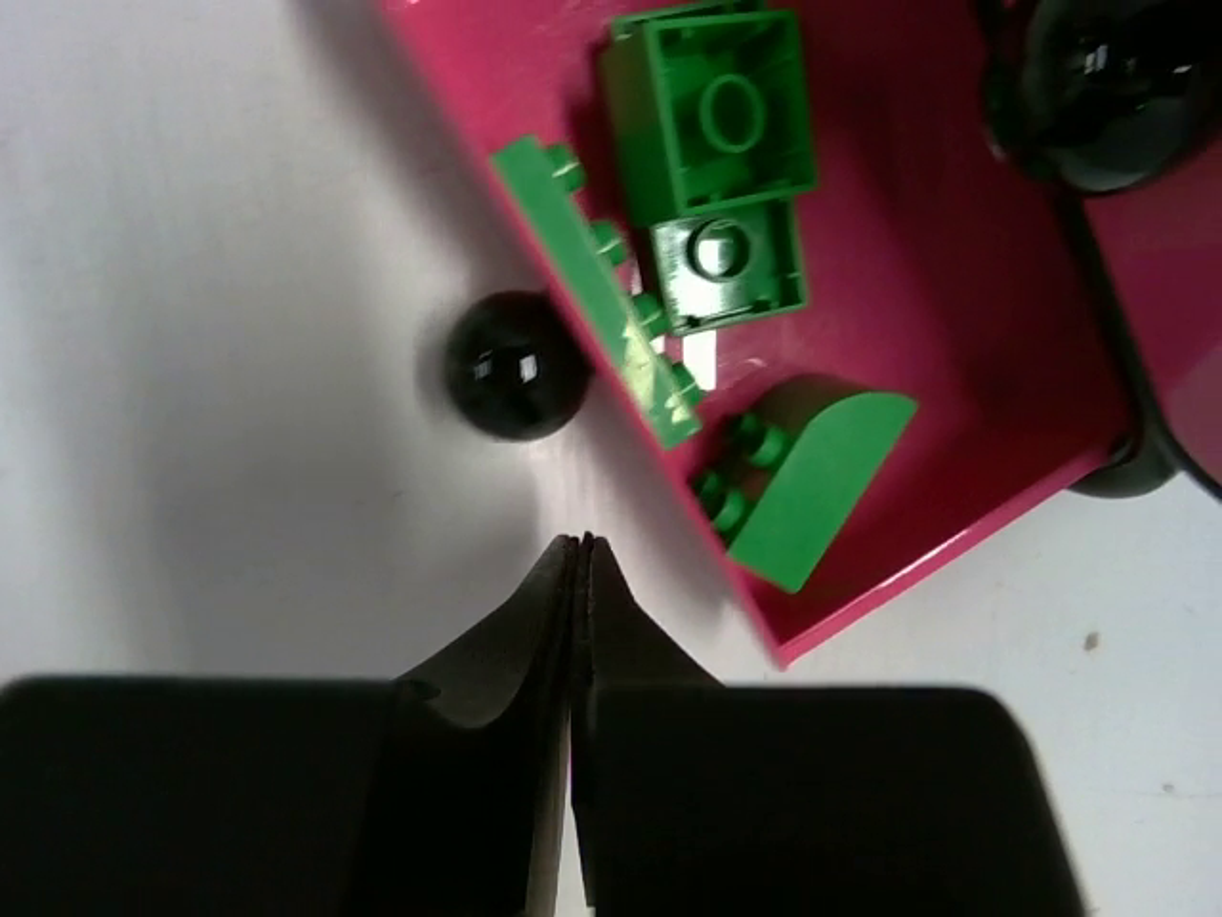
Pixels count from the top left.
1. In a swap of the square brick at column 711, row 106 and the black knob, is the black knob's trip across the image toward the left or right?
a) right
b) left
a
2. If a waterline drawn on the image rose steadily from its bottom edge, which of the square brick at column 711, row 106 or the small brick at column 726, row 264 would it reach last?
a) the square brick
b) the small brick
a
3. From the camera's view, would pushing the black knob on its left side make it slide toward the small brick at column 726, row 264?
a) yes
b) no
a
